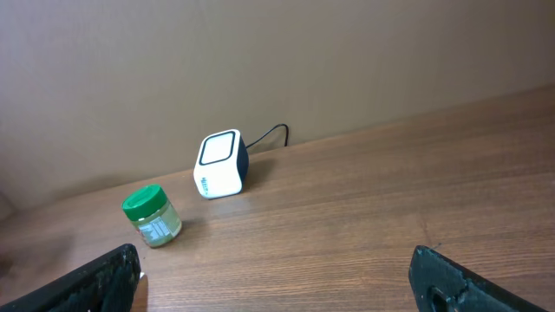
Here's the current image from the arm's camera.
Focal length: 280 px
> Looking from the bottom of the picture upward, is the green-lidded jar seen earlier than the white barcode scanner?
Yes
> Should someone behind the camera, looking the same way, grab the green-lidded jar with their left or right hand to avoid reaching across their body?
Left
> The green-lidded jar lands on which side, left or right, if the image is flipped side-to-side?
Right
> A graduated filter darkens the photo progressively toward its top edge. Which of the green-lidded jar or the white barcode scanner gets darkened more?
The white barcode scanner
